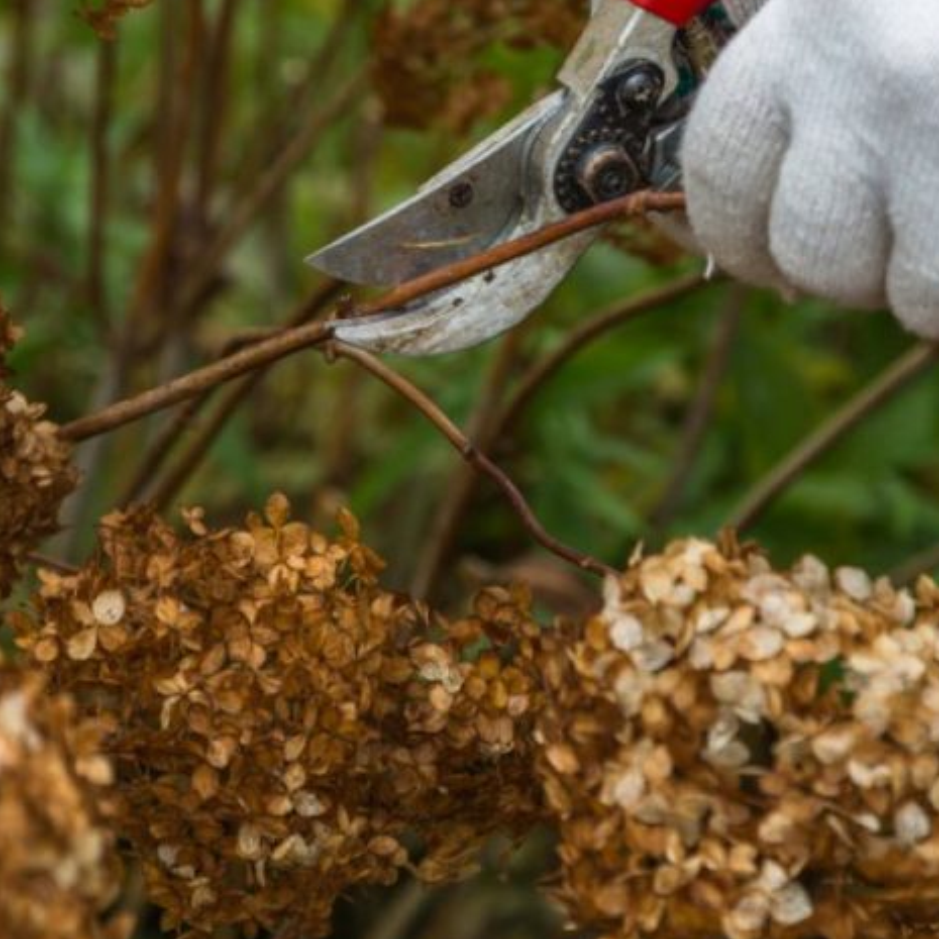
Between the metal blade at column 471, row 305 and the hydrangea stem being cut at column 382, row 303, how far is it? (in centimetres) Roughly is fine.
Around 3 cm.
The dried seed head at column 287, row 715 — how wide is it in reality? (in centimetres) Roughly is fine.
Around 11 cm, I'd say.
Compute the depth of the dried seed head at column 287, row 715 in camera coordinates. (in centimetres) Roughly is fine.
Close to 66 cm.
